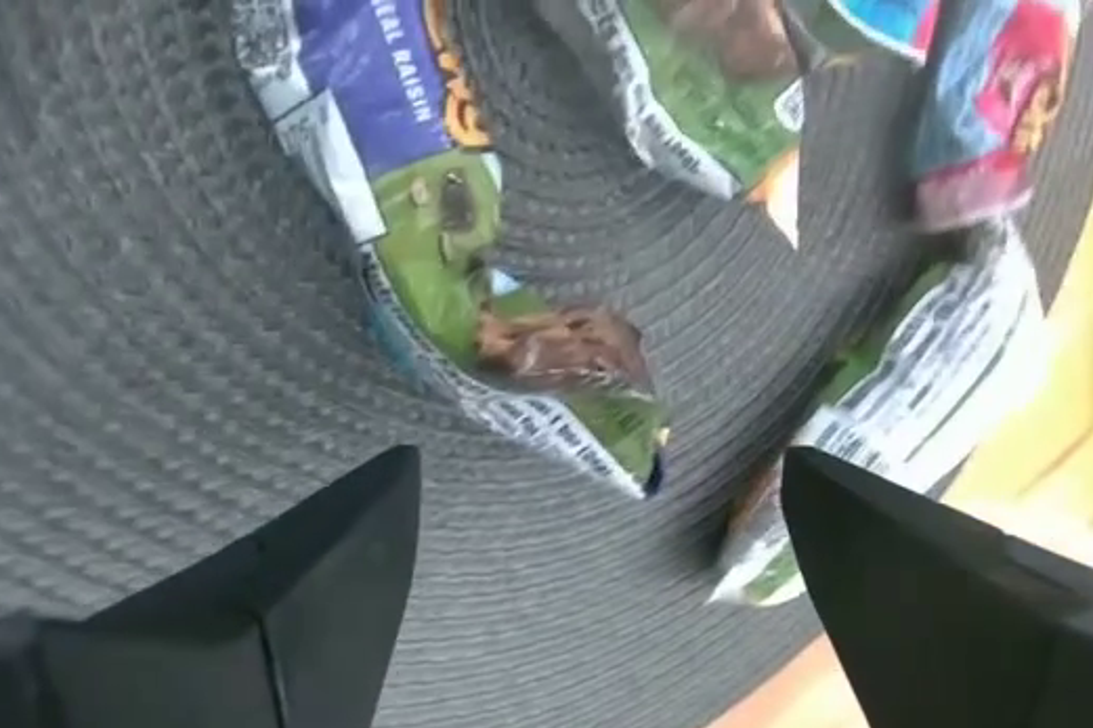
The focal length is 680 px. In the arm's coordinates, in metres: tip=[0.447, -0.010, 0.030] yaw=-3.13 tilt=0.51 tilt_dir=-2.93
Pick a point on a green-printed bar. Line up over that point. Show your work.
Green-printed bar: at (487, 315)
Going straight down, the gripper lands at: (560, 471)
Offset right in the picture ≈ -0.014 m
Offset up in the picture ≈ 0.029 m
Picture right, in the arm's axes = (cos(yaw), sin(yaw)) = (cos(-3.13), sin(-3.13)) = (-1.000, -0.012)
Picture up, in the arm's axes = (-sin(yaw), cos(yaw)) = (0.012, -1.000)
Move = offset right × picture right + offset up × picture up = -0.014 × (-1.000, -0.012) + 0.029 × (0.012, -1.000) = (0.014, -0.029) m
New position = tip + move = (0.447, -0.010) + (0.014, -0.029) = (0.461, -0.039) m
Length of the move = √(0.014² + (-0.029)²) = 0.032 m
Lined up already (within 0.02 m)? 0.032 ≥ 0.02, so no
